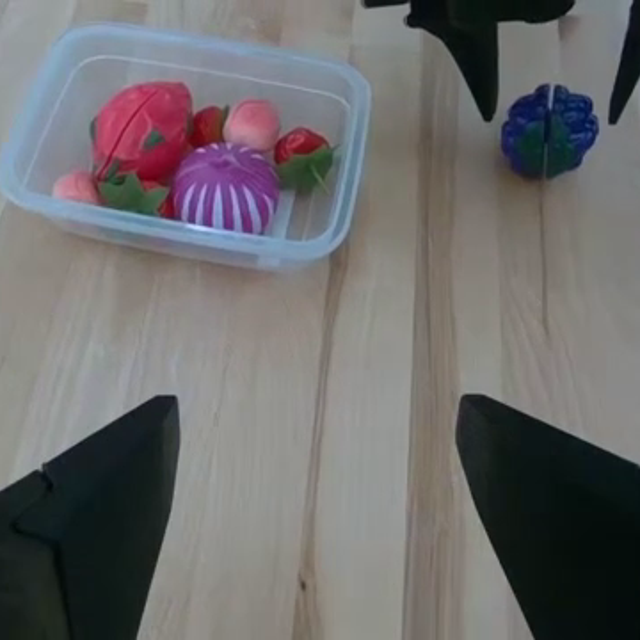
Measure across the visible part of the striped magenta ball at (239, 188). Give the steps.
Physical size ~ 5.3 cm
Edges: (174, 176), (277, 196)
Size in the image = sqrt((277 - 174)**2 + (196 - 176)**2) = 105 px
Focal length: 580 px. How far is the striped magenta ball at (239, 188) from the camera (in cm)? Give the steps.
Distance = focal length * physical size / size in the image = 580 * 5.3 / 105 = 29.3 cm
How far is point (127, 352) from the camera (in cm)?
29.5
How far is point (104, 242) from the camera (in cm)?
32.0
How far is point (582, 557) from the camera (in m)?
0.070
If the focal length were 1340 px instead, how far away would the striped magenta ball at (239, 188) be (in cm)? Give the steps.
Distance = focal length * physical size / size in the image = 1340 * 5.3 / 105 = 67.6 cm
